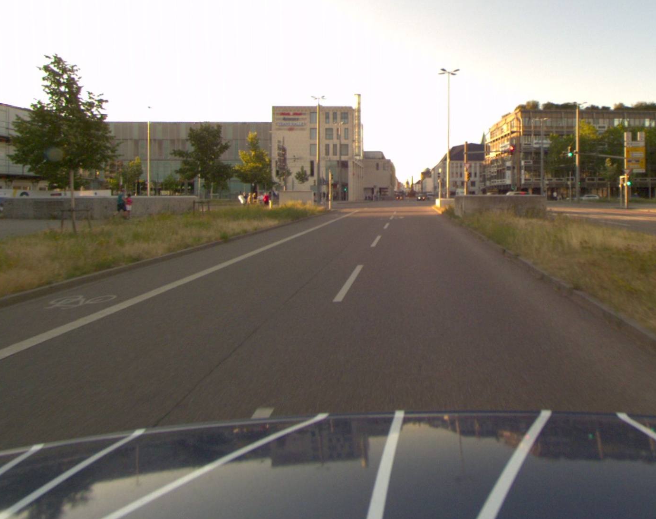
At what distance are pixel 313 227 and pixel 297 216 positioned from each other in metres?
3.28

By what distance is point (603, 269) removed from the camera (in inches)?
270

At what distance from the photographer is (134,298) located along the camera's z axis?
8.13 metres

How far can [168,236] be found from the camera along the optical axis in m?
14.0

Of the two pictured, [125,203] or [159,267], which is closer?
[159,267]

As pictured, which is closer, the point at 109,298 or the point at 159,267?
the point at 109,298

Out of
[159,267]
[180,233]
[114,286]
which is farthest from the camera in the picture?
[180,233]

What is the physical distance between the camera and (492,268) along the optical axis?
8629mm

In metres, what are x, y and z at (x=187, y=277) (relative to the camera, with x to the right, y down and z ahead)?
(-2.78, 0.29, 9.79)

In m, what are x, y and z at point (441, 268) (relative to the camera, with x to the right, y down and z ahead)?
(2.45, 0.19, 8.94)

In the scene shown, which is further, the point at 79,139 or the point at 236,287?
the point at 79,139

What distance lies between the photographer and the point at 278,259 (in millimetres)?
11440

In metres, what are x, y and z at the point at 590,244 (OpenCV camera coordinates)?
(5.99, -0.28, 9.01)

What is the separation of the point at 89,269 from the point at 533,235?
988 centimetres

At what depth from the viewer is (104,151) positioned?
618 inches

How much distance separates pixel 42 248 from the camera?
1295cm

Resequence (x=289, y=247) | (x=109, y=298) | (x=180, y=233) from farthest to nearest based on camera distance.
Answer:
(x=180, y=233), (x=289, y=247), (x=109, y=298)

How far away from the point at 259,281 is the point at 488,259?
510 centimetres

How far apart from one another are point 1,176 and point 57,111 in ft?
90.7

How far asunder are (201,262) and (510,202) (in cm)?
1311

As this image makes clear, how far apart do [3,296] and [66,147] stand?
359 inches

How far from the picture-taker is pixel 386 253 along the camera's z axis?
1155 centimetres

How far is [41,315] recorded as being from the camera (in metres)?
7.41
